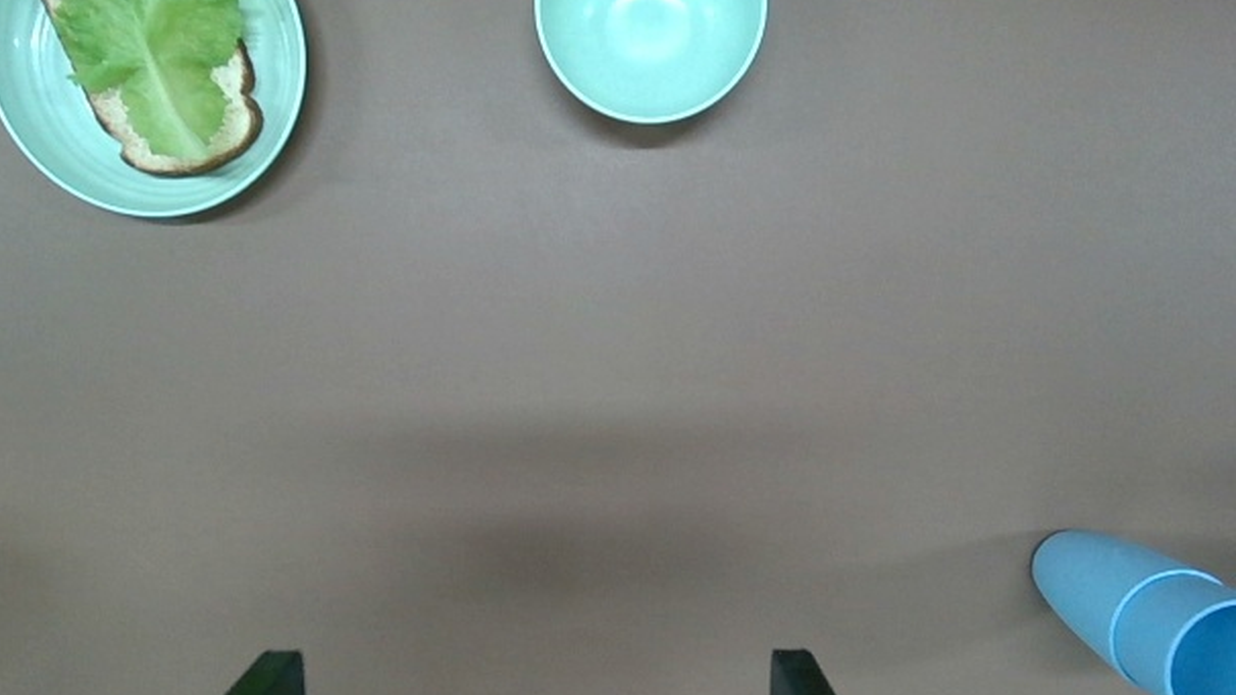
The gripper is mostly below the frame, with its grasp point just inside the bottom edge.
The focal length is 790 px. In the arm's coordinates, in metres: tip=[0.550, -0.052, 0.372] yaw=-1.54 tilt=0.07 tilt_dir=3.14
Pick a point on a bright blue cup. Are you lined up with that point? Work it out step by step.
Bright blue cup: at (1157, 616)
Going straight down, the gripper lands at: (576, 371)
Gap right in the image ~ 0.324 m
Gap up in the image ~ -0.123 m
Image right, in the arm's axes = (cos(yaw), sin(yaw)) = (cos(-1.54), sin(-1.54)) = (0.031, -1.000)
Image up, in the arm's axes = (-sin(yaw), cos(yaw)) = (1.000, 0.031)
Move = gap right * image right + gap up * image up = 0.324 * (0.031, -1.000) + (-0.123) * (1.000, 0.031) = (-0.113, -0.328) m
Target = tip + move = (0.550, -0.052) + (-0.113, -0.328) = (0.437, -0.380) m
Length of the move = sqrt((-0.113)**2 + (-0.328)**2) = 0.347 m
Lined up (within 0.02 m)? 0.347 >= 0.02, so no
